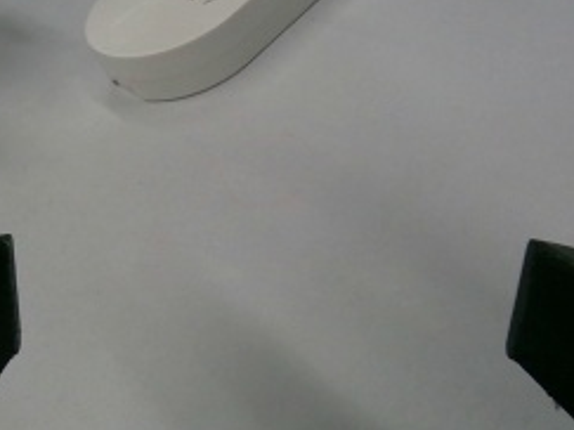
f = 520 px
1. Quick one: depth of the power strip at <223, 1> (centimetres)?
24.7 centimetres.
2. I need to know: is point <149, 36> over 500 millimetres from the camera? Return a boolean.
False
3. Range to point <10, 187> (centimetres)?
25.1 centimetres.
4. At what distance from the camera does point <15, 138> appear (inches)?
10.9 inches.
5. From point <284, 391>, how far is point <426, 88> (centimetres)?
13.9 centimetres.
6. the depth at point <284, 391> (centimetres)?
16.5 centimetres.
